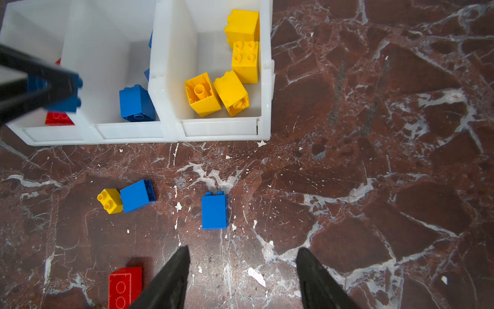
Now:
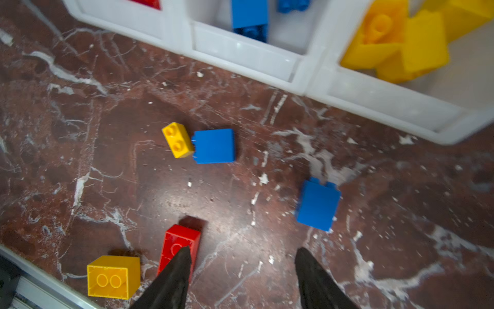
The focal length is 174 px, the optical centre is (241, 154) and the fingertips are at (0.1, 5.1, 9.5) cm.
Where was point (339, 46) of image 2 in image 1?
[170, 112]
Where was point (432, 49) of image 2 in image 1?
[237, 90]
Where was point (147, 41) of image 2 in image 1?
[79, 143]
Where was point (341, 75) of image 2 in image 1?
[185, 124]
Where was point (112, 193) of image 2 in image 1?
[73, 261]
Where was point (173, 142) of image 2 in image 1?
[105, 203]
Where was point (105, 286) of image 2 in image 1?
out of view
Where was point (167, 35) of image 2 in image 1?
[85, 137]
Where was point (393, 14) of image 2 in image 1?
[203, 82]
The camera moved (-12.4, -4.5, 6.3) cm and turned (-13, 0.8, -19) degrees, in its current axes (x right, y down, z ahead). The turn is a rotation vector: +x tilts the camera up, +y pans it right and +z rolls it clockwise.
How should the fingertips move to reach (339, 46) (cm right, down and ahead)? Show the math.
Same point in image 1: (170, 112)
Lens distortion: small
With the camera's turn undone = (170, 112) rotated by (13, -0.8, 19) degrees = (186, 43)
Disparity in x = 186 - 339 = -153 px
Pixels from centre = 186 - 241 = -55 px
Depth = (focal length × move right - pixels from centre × move ahead) / disparity = (174 × (-12.4) - (-55) × 6.3) / (-153) = (-2157.6 - (-346.5)) / (-153) = -1811.1 / (-153) = 11.8 cm
Right of the camera ≈ 6.7 cm
Down from the camera ≈ -6.8 cm
Offset = (right, down, depth) - fingertips = (6.7, -6.8, 11.8) - (0.1, 5.1, 9.5) = (6.6, -11.9, 2.3) cm
Between the fingers? no
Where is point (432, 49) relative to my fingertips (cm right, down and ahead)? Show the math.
Same point in image 1: (237, 90)
Lens distortion: small
With the camera's turn undone = (237, 90) rotated by (13, -0.8, 19) degrees = (265, 43)
Disparity in x = 265 - 432 = -167 px
Pixels from centre = 265 - 241 = 24 px
Depth = (focal length × move right - pixels from centre × move ahead) / disparity = (174 × (-12.4) - 24 × 6.3) / (-167) = (-2157.6 - 151.2) / (-167) = -2308.8 / (-167) = 13.8 cm
Right of the camera ≈ 15.2 cm
Down from the camera ≈ -7.8 cm
Offset = (right, down, depth) - fingertips = (15.2, -7.8, 13.8) - (0.1, 5.1, 9.5) = (15.1, -12.9, 4.3) cm
Between the fingers? no
